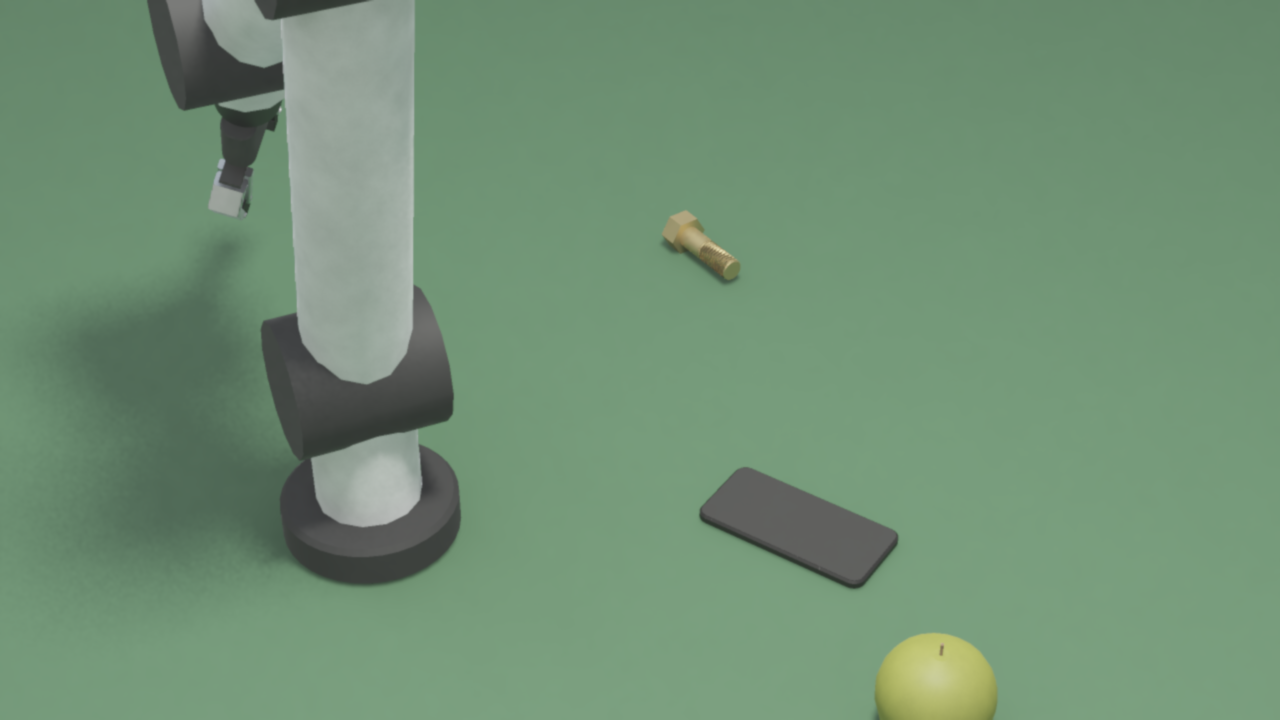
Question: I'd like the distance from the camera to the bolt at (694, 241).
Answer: about 1.84 metres

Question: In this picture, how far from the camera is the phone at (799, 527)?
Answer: about 1.57 metres

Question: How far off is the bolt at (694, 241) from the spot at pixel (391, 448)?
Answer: about 0.45 metres

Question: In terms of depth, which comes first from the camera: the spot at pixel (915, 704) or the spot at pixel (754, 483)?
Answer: the spot at pixel (915, 704)

